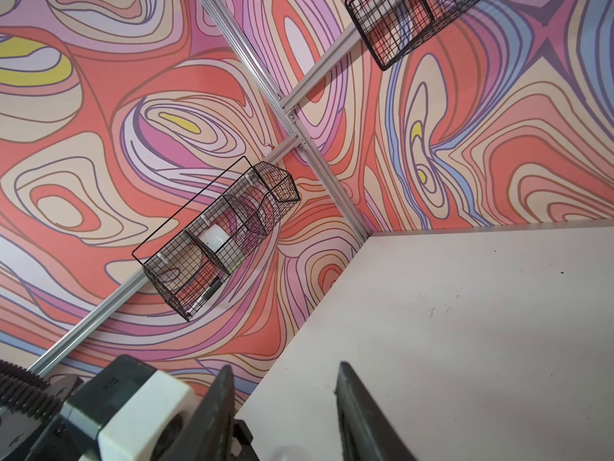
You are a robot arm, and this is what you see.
- Compute the depth of the spot at pixel [386, 320] in camera coordinates.
- Looks like 0.544 m.
- is the spot at pixel [192, 130] further away than 1 m from cam
Answer yes or no.
- no
- From this vantage point, how far off is the spot at pixel [427, 375]?
- It's roughly 0.415 m from the lens.
- So which is further, the spot at pixel [430, 428] or the spot at pixel [54, 228]?
- The spot at pixel [54, 228] is farther.
- Range to the spot at pixel [368, 282]?
- 0.676 m from the camera.
- At what distance from the camera does the spot at pixel [300, 108] appear?
- 0.746 m.
